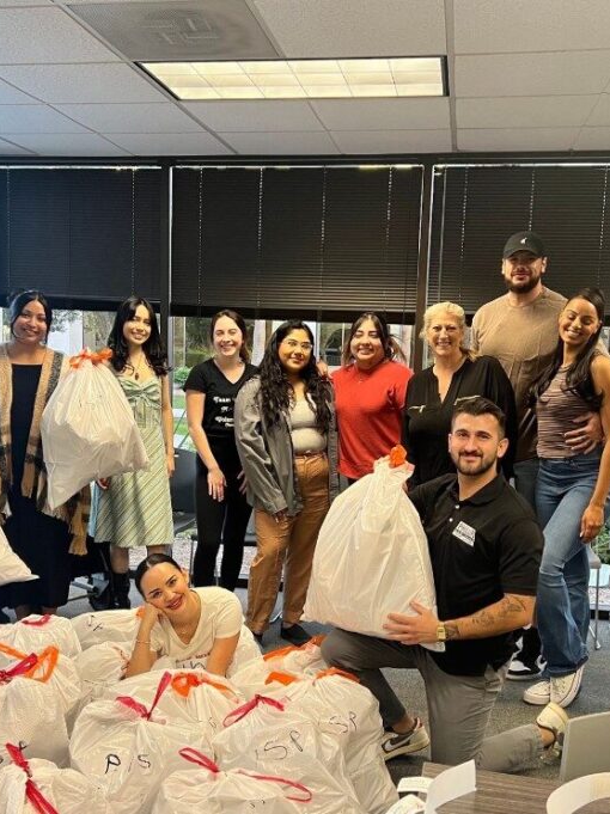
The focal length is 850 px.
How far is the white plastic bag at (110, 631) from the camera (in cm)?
282.2
